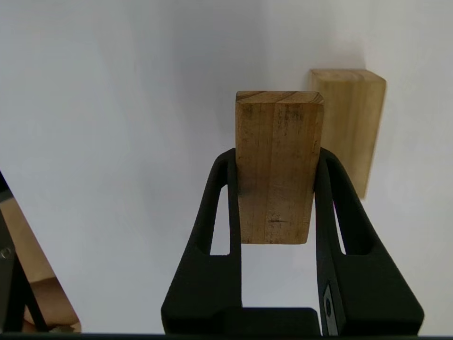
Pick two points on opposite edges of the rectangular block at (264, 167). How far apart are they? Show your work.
Actual span ≈ 3.1 cm
Edge pixels: (236, 167), (316, 168)
Span in pixels = √((316 − 236)² + (168 − 167)²) = 80 px
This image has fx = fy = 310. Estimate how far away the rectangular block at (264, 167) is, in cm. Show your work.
Depth = focal length × actual span ÷ span in pixels = 310 × 3.1 ÷ 80 = 12.0 cm
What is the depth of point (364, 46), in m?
0.177
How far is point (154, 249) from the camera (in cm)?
24.1
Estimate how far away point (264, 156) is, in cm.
11.6
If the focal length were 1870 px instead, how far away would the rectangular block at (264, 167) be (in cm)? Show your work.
Depth = focal length × actual span ÷ span in pixels = 1870 × 3.1 ÷ 80 = 72.5 cm
